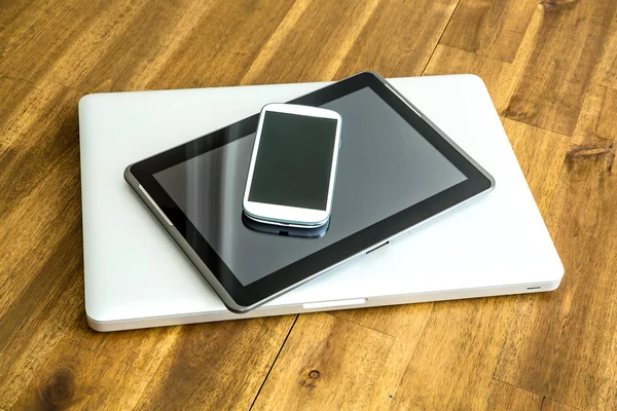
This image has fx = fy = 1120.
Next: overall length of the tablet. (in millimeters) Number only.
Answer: 250
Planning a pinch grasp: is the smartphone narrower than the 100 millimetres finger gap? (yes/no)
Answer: Yes.
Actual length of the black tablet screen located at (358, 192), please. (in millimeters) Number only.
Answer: 207
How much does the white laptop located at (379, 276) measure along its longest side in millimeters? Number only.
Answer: 363
